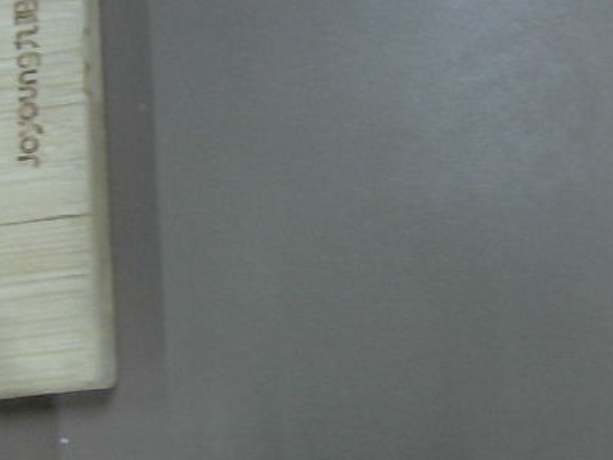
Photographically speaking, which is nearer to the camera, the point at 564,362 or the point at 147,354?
the point at 564,362

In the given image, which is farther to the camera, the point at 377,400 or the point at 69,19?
the point at 69,19

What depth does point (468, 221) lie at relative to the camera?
279 mm

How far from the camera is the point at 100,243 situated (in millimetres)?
287

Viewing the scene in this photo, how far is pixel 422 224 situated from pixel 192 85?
0.114 meters

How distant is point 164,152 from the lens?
30.2 centimetres

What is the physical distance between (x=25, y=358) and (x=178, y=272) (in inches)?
2.59

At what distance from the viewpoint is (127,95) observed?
309 mm

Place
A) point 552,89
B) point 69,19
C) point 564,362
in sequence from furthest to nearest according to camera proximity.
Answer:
point 69,19, point 552,89, point 564,362

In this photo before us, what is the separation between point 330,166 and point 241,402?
0.101m

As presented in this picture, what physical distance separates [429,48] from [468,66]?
0.70 inches

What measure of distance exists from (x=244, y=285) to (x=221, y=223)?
0.028 meters

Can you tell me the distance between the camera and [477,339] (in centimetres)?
27.0

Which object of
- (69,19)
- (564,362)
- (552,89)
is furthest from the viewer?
(69,19)

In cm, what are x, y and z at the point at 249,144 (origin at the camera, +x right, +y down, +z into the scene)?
(-2.4, -3.5, 29.8)

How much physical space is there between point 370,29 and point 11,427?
218 mm

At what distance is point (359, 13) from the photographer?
302 millimetres

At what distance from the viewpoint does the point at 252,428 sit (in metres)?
0.276

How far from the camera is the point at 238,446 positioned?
10.83 inches

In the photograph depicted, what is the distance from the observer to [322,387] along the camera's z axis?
0.902 feet

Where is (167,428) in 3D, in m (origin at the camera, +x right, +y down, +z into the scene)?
(-0.054, 0.078, 0.280)

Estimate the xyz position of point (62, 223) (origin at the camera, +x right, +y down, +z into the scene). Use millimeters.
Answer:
(-96, -3, 287)

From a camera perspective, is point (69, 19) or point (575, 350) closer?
point (575, 350)
